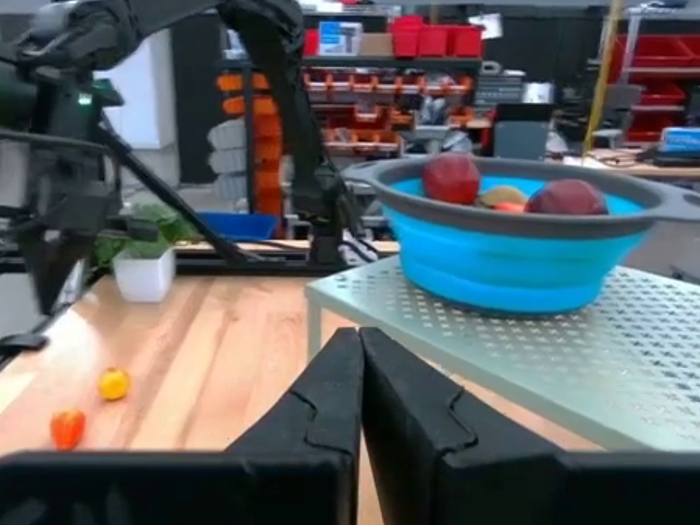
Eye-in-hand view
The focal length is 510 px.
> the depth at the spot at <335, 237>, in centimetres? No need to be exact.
Around 81 cm.
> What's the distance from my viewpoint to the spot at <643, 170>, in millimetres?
Around 2413 mm.
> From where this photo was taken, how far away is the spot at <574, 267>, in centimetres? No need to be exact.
Depth: 31 cm.
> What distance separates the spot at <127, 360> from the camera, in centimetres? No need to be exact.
Depth: 55 cm.
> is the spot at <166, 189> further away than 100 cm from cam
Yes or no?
no
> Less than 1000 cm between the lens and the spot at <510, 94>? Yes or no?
yes
